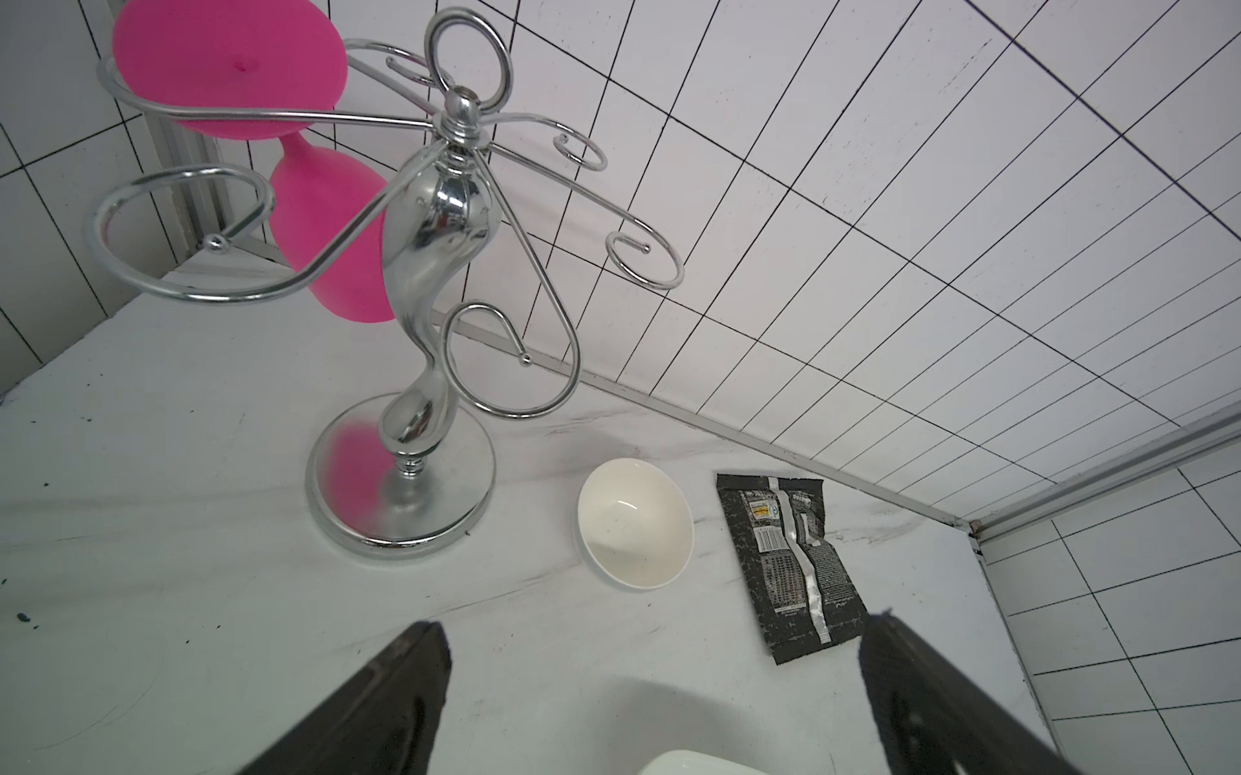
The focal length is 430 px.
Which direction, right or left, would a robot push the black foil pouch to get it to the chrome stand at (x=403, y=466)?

Left

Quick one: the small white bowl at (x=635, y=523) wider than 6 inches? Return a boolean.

False

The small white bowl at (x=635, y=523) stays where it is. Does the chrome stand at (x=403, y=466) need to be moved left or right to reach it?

Right

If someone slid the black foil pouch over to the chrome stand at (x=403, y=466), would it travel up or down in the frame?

Up

